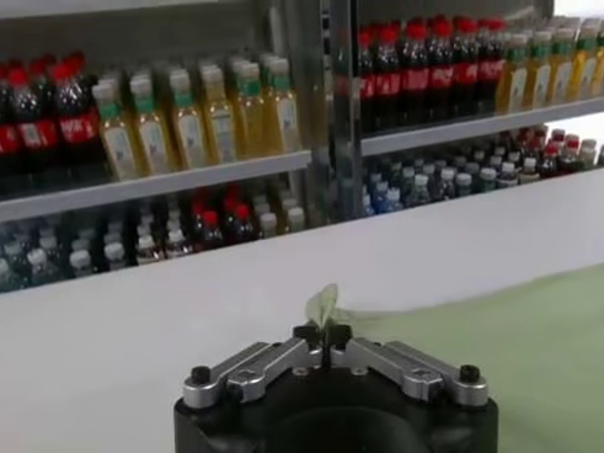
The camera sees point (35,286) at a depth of 89 cm.
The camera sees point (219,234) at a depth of 96 cm.
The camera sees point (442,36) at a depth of 96 cm.
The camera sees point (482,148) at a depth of 130 cm.
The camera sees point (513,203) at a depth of 45 cm.
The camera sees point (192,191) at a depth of 106 cm.
